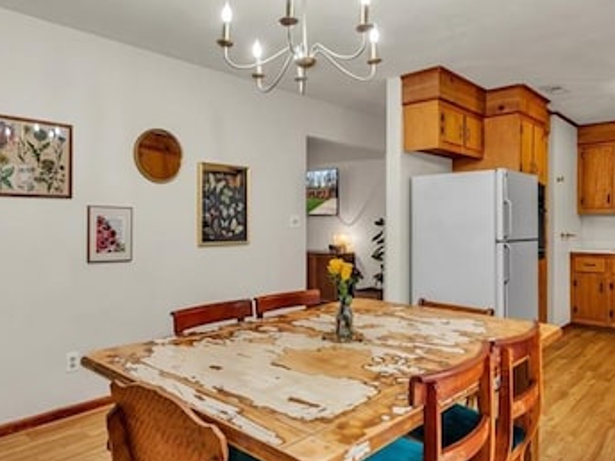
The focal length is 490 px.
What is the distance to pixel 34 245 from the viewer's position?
2.86 metres

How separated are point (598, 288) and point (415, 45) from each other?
12.9 feet

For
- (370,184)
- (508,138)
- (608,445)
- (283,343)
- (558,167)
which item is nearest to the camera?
(283,343)

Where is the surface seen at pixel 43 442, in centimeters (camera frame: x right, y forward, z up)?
(-146, 269, -117)

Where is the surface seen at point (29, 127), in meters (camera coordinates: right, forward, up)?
(-1.62, 2.81, 0.60)

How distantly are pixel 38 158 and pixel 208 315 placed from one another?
156cm

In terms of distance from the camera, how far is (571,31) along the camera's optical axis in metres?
3.00

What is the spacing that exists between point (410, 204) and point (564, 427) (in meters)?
1.90

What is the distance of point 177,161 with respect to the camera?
11.7ft

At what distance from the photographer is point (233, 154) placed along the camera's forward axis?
3942 mm

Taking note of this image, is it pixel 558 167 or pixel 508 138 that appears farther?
pixel 558 167

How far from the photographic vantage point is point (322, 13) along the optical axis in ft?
8.89

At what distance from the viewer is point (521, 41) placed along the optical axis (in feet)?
10.4

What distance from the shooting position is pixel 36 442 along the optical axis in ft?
8.81

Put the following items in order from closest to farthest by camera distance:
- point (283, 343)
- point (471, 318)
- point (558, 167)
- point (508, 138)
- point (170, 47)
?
1. point (283, 343)
2. point (471, 318)
3. point (170, 47)
4. point (508, 138)
5. point (558, 167)

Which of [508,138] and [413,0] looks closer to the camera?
[413,0]

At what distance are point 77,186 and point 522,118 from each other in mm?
3566

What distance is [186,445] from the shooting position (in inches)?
42.5

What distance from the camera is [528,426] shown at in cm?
186

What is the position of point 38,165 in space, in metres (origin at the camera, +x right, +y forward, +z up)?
(-1.59, 2.85, 0.38)

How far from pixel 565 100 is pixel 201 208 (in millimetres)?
3529

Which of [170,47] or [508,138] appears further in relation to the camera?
[508,138]

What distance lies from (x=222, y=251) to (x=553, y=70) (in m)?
2.89
